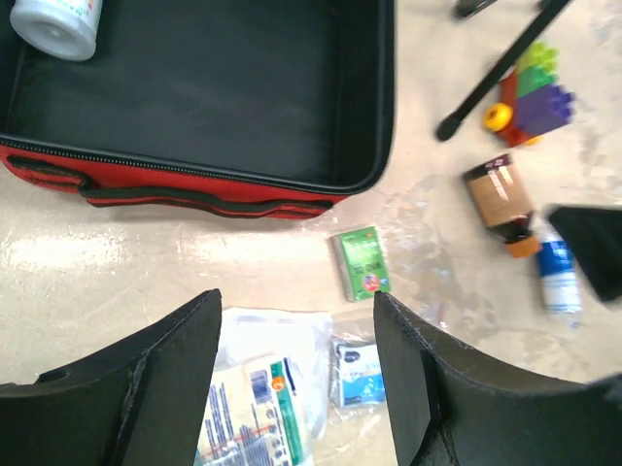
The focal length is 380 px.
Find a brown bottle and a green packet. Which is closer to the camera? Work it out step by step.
Brown bottle: at (493, 183), depth ≈ 35.4 cm
Green packet: at (357, 248), depth ≈ 31.7 cm
Compare the depths: 31.7 < 35.4
Closer: green packet
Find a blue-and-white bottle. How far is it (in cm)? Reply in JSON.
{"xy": [556, 259], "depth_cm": 38.2}
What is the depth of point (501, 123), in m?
0.391
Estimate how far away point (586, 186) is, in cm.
45.5
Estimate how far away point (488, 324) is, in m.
0.373
